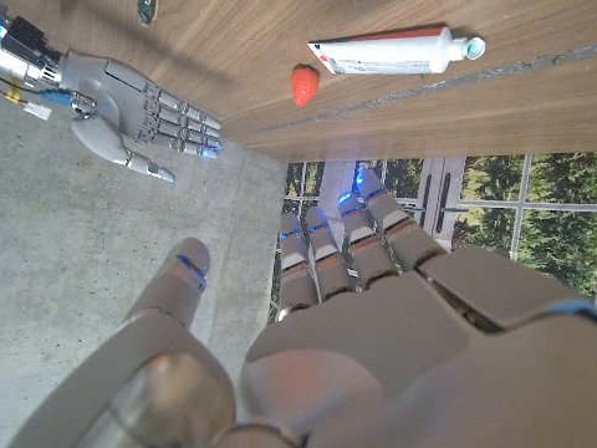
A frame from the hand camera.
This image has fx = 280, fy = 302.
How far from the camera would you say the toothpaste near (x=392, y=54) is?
0.288m

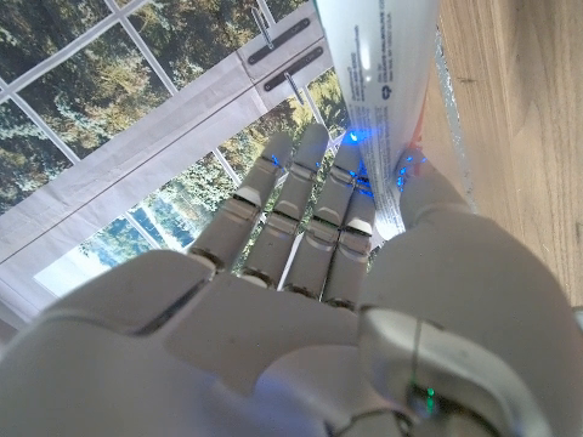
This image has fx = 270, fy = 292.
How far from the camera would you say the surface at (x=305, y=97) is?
0.520m

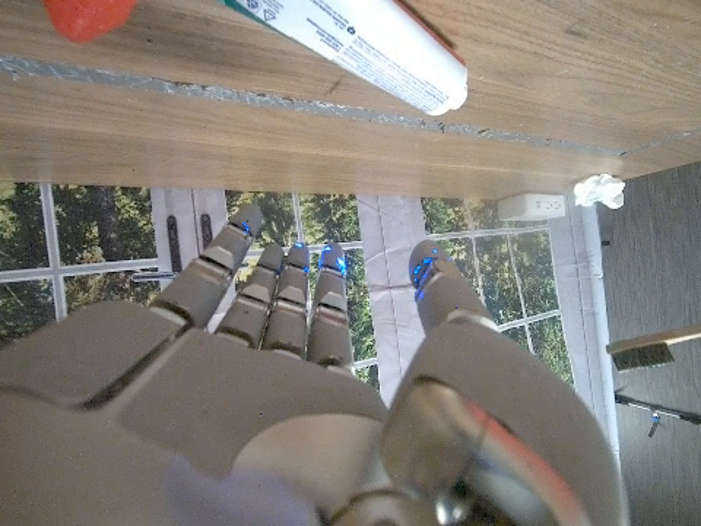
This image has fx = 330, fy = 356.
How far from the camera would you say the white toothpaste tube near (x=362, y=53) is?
0.180m

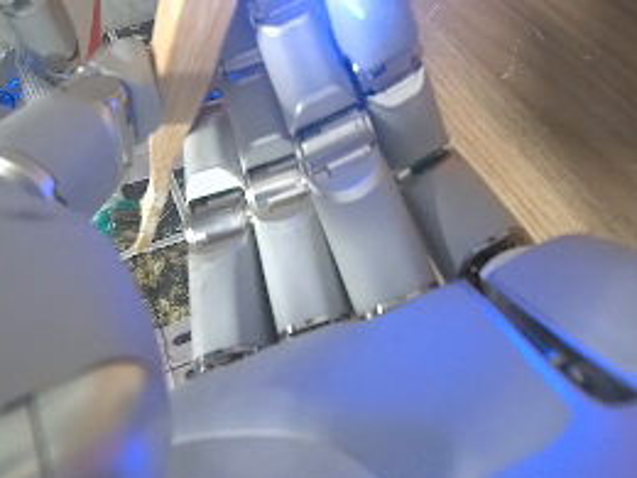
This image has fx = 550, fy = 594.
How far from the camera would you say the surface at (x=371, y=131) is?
0.113m

